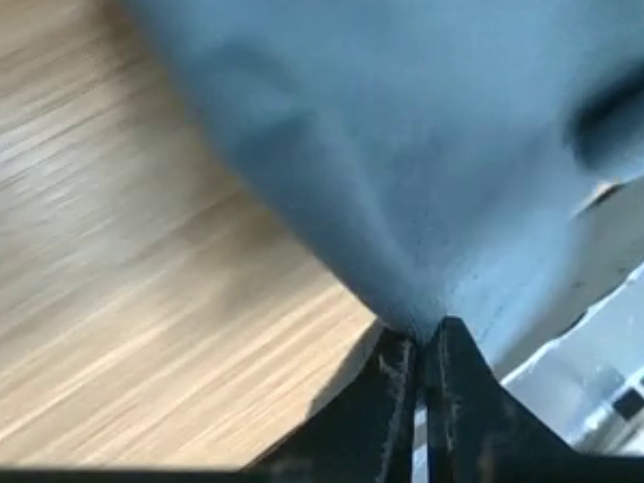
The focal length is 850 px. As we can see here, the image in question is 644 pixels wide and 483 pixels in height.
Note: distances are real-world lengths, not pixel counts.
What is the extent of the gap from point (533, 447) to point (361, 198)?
0.075 meters

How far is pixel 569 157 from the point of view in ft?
0.660

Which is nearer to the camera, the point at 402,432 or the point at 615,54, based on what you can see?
the point at 402,432

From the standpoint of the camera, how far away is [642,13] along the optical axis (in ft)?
0.552

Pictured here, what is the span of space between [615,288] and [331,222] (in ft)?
0.928

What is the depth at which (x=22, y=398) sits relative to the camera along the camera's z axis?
153 mm

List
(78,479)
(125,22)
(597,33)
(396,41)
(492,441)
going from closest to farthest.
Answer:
(78,479) → (492,441) → (125,22) → (396,41) → (597,33)

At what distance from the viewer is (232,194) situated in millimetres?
149

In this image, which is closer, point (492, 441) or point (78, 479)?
point (78, 479)

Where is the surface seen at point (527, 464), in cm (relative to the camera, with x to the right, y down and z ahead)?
(0.8, 0.9, 3.4)

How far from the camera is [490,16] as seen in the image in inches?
5.86

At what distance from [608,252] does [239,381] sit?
194mm

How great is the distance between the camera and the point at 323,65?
131 mm

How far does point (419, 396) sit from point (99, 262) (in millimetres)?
60

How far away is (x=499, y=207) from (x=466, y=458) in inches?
4.64

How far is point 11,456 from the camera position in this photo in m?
0.164

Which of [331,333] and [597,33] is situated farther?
[331,333]

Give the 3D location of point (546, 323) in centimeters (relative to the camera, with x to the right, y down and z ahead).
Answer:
(9.5, 3.5, 35.0)

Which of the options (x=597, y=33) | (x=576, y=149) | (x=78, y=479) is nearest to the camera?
(x=78, y=479)

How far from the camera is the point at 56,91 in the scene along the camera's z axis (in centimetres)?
10.8

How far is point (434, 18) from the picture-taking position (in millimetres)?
140

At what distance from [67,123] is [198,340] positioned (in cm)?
7.5

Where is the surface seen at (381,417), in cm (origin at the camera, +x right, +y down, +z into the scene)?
(0.7, 1.9, 9.3)
